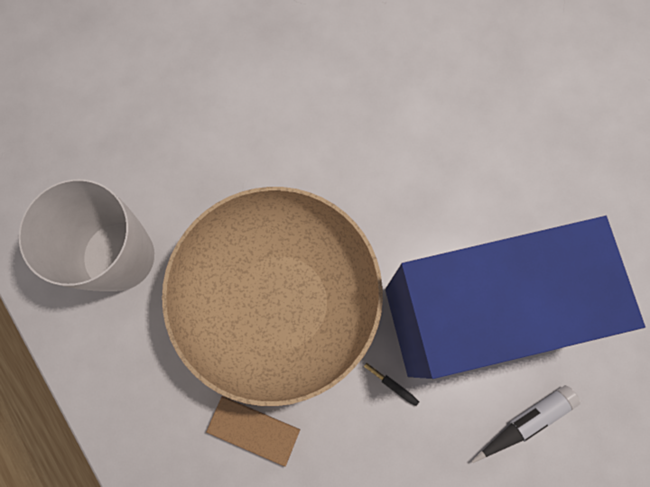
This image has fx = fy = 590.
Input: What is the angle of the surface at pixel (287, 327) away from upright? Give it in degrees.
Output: 90°
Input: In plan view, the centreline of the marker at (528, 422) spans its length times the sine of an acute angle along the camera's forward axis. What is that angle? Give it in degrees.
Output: 32°
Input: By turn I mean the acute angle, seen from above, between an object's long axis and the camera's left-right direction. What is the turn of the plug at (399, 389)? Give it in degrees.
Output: 37°
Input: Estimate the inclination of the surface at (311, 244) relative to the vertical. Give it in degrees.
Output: 49°
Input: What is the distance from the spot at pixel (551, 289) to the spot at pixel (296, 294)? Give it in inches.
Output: 7.8 in
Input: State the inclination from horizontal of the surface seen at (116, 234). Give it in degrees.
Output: 0°
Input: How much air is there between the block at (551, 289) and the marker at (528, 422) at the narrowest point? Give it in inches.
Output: 1.3 in
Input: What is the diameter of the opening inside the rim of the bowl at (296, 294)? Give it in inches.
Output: 5.8 in
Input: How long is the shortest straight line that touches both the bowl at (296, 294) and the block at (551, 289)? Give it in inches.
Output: 0.3 in
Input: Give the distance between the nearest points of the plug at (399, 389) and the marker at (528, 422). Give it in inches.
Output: 2.2 in
